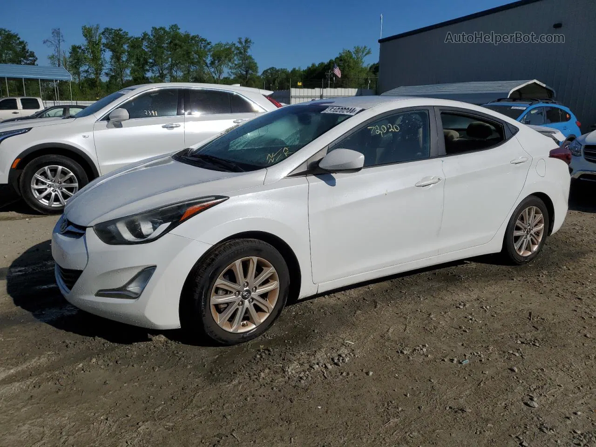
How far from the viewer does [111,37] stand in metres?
63.3

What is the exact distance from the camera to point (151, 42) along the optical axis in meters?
70.4

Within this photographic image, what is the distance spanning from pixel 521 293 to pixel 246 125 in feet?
9.20

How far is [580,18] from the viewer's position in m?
19.8

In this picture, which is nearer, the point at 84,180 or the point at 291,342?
the point at 291,342

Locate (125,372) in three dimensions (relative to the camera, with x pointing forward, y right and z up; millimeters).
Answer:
(2998, -1027, -888)

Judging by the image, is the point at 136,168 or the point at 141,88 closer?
the point at 136,168

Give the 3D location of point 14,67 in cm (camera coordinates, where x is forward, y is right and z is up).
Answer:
(3338, -1882, 1038)

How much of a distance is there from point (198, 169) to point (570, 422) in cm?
278

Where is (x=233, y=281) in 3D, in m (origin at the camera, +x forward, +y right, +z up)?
(3.22, -0.41, -0.37)

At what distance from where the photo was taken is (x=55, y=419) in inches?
100

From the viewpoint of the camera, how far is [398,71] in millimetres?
31172

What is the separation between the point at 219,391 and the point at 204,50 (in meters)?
78.9

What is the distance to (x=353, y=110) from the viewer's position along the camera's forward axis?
3896mm

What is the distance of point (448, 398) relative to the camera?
279 cm

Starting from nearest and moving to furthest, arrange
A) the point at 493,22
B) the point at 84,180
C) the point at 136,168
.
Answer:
the point at 136,168 → the point at 84,180 → the point at 493,22

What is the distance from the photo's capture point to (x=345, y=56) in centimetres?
7912

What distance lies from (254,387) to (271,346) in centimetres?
50

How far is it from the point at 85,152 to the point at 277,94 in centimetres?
3300

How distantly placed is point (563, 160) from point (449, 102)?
1.47 meters

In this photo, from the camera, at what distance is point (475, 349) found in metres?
3.33

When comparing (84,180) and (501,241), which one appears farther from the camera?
(84,180)

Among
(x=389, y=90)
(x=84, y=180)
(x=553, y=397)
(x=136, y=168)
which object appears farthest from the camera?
(x=389, y=90)
